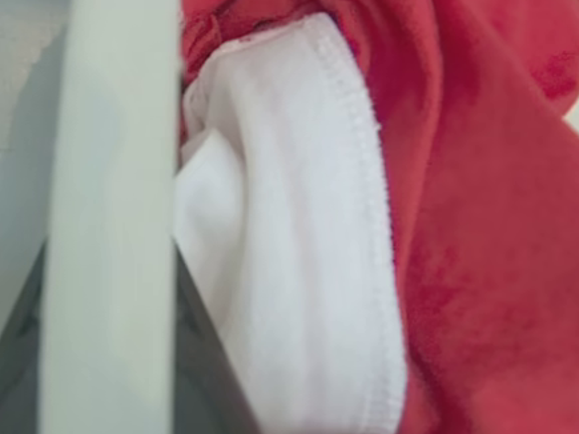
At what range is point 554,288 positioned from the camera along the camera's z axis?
14.6 cm

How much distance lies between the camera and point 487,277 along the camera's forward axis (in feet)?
0.476

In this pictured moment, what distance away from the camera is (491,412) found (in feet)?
0.447

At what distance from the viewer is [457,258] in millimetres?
145

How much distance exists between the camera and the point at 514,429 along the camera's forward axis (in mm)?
137

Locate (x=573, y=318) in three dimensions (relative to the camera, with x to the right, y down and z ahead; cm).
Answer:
(5.4, 2.0, 14.6)

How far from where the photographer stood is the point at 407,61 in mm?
144

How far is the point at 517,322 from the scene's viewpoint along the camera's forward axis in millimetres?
144

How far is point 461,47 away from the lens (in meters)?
0.147

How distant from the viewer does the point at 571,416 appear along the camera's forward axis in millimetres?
142
